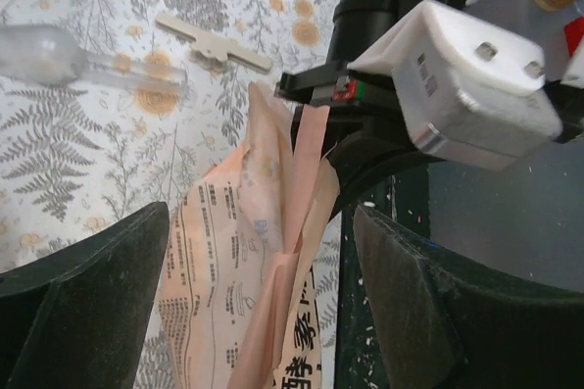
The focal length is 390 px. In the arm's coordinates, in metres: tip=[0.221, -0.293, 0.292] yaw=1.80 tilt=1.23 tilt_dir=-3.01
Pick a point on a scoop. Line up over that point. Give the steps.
Scoop: at (42, 55)
Spot straight below the gripper: (192, 268)
Error right in the picture: about -0.168 m
Error up in the picture: about 0.198 m
Picture right, in the arm's axes = (cos(yaw), sin(yaw)) = (cos(1.80), sin(1.80)) = (-0.227, 0.974)
Picture up, in the arm's axes = (-sin(yaw), cos(yaw)) = (-0.974, -0.227)
Move = error right * picture right + error up * picture up = -0.168 * (-0.227, 0.974) + 0.198 * (-0.974, -0.227) = (-0.155, -0.209) m
New position = tip + move = (0.221, -0.293) + (-0.155, -0.209) = (0.066, -0.502) m
Distance to move = sqrt((-0.155)^2 + (-0.209)^2) = 0.260 m
Lined up already (within 0.02 m)? 0.260 >= 0.02, so no
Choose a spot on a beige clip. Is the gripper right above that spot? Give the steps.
Beige clip: at (212, 50)
Spot straight below the gripper: (192, 268)
Error right in the picture: about 0.002 m
Error up in the picture: about 0.248 m
Picture right, in the arm's axes = (cos(yaw), sin(yaw)) = (cos(1.80), sin(1.80)) = (-0.227, 0.974)
Picture up, in the arm's axes = (-sin(yaw), cos(yaw)) = (-0.974, -0.227)
Move = error right * picture right + error up * picture up = 0.002 * (-0.227, 0.974) + 0.248 * (-0.974, -0.227) = (-0.242, -0.054) m
New position = tip + move = (0.221, -0.293) + (-0.242, -0.054) = (-0.021, -0.347) m
Distance to move = sqrt((-0.242)^2 + (-0.054)^2) = 0.248 m
Lined up (within 0.02 m)? 0.248 >= 0.02, so no
